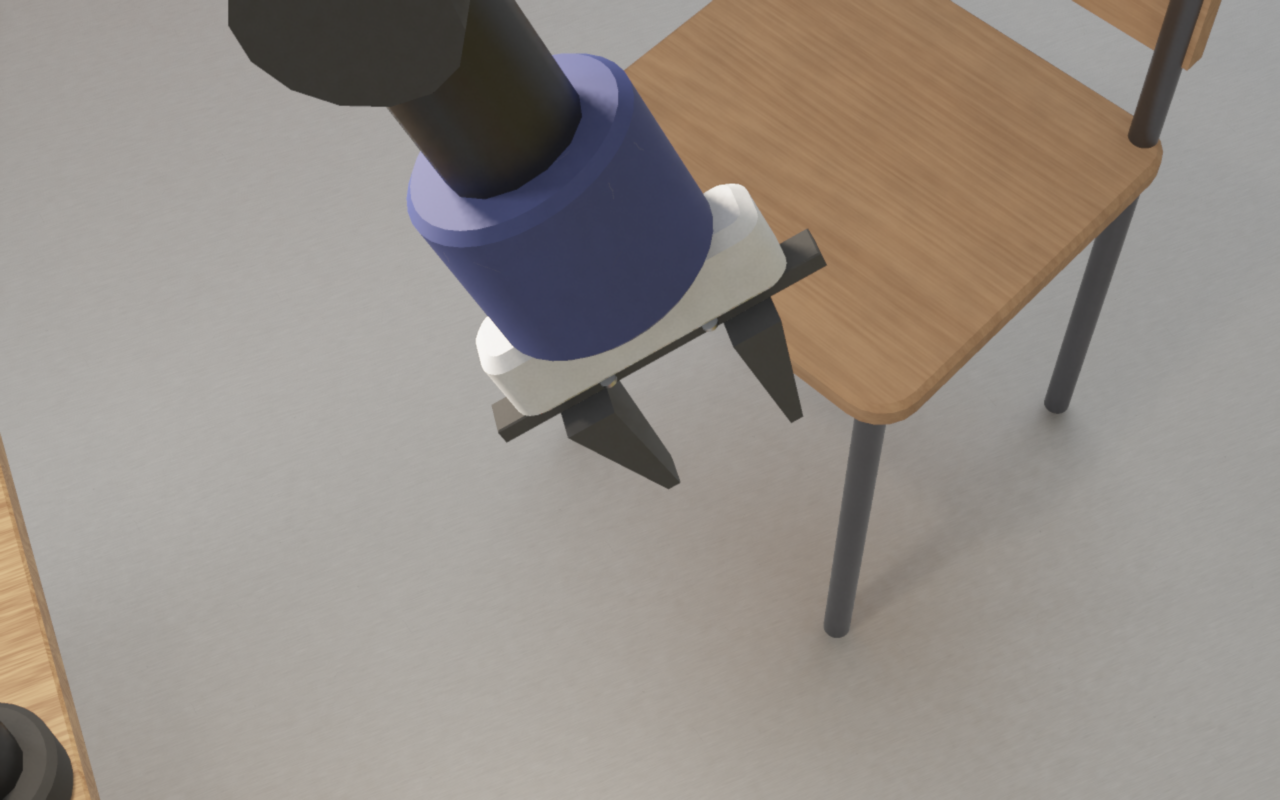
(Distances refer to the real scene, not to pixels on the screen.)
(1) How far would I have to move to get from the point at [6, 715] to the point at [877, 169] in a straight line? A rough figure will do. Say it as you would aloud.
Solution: ninety-nine centimetres
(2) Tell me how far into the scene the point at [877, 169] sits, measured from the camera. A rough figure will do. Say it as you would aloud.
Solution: one hundred sixty-four centimetres
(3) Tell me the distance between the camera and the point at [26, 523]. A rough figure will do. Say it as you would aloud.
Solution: one hundred ninety-nine centimetres
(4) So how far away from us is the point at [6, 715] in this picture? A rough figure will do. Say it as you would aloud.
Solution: eighty-eight centimetres
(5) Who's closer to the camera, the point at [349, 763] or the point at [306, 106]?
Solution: the point at [349, 763]
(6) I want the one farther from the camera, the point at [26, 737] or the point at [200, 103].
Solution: the point at [200, 103]
